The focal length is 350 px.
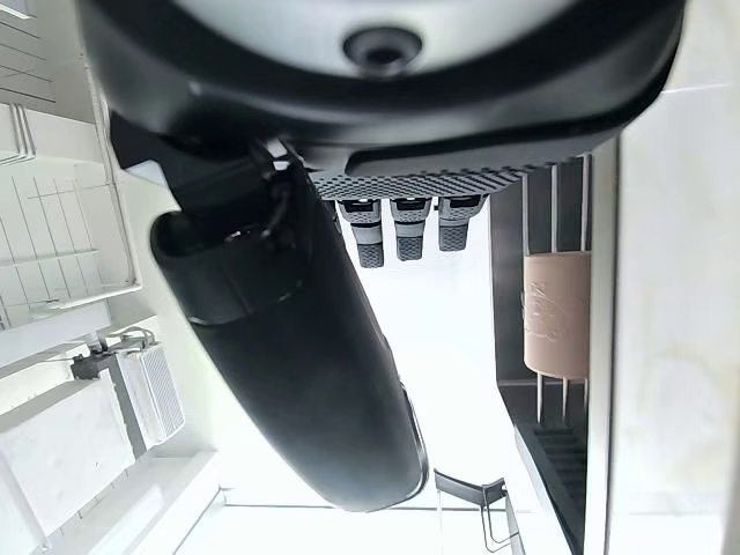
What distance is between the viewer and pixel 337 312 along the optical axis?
6.2 centimetres

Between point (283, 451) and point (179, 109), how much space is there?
0.208 feet

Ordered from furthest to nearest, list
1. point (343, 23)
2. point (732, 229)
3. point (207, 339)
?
1. point (732, 229)
2. point (207, 339)
3. point (343, 23)

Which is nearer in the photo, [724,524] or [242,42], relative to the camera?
[242,42]

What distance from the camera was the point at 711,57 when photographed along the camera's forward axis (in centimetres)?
13.0

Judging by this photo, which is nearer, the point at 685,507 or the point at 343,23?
the point at 343,23

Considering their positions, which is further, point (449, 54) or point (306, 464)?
point (306, 464)

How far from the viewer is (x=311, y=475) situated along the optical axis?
0.076 meters

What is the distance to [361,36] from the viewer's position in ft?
0.135

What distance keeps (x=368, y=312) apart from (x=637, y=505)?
0.231 metres

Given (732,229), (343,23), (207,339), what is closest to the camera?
(343,23)

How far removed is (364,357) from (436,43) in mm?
50

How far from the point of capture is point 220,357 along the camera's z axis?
0.062 metres

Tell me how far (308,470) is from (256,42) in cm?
7.6

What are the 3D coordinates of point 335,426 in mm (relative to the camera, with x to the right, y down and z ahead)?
(-7, 27, 70)

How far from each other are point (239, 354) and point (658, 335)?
0.649 ft

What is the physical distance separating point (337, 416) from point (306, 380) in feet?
0.036

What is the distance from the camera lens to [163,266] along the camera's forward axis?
0.178ft

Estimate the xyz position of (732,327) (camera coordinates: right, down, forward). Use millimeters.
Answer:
(142, 15, 135)

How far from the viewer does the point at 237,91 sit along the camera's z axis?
4.6cm

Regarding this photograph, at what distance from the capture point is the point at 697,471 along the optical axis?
0.154m

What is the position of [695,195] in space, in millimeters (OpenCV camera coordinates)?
(137, -39, 145)

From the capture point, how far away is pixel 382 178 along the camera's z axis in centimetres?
8.1
